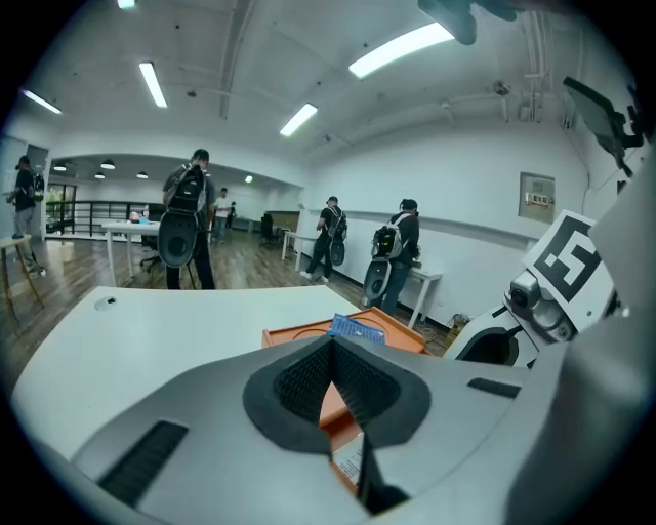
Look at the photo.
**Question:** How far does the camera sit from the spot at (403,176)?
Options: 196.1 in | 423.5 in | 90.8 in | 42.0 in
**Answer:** 90.8 in

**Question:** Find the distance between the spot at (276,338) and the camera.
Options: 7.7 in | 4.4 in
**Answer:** 7.7 in

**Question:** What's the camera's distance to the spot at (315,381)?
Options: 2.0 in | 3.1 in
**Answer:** 3.1 in

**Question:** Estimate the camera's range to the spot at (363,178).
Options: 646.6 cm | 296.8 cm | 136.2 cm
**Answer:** 296.8 cm

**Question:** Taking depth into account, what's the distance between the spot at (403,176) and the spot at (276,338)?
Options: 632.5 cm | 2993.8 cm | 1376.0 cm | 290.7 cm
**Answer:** 290.7 cm

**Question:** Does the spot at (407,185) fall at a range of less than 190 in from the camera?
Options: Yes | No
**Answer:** Yes

